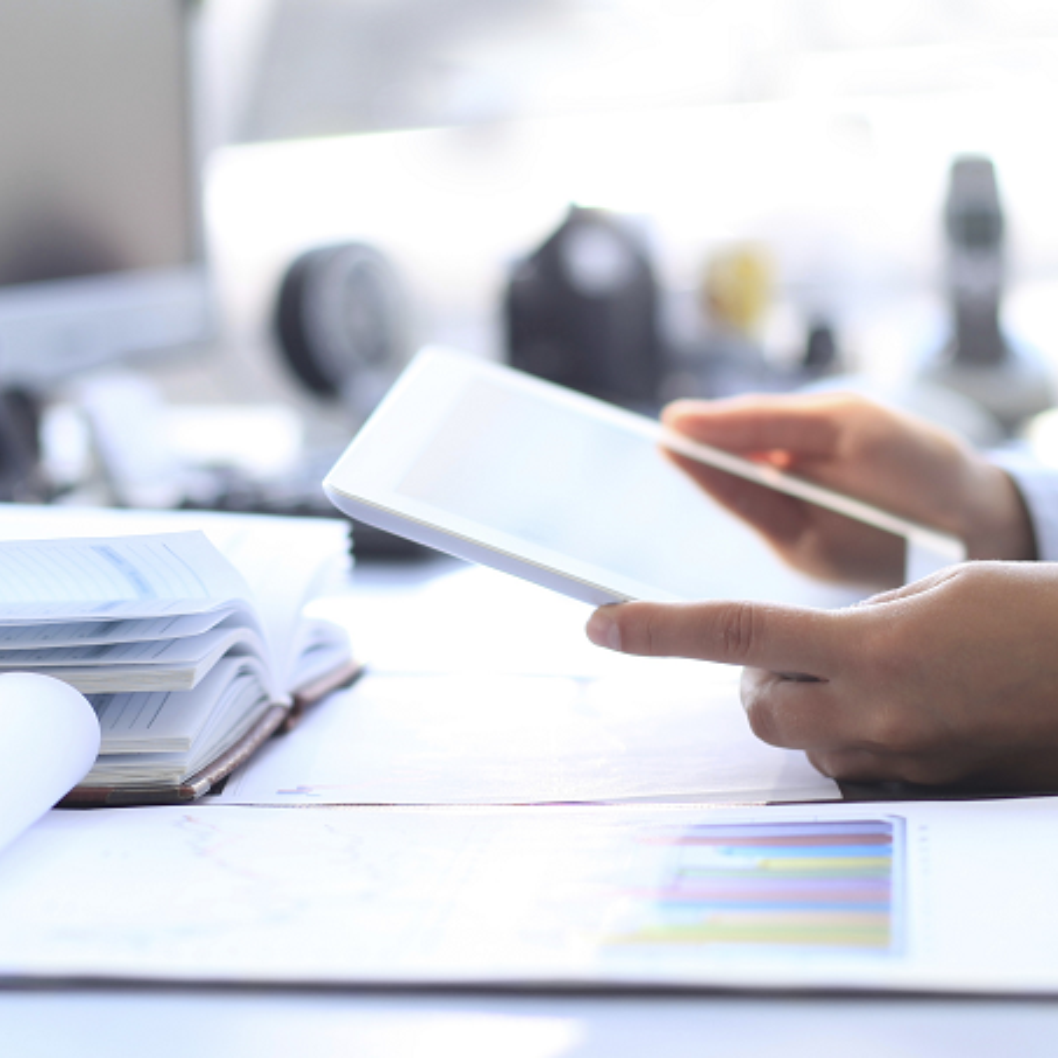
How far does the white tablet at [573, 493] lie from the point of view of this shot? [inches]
22.6 inches
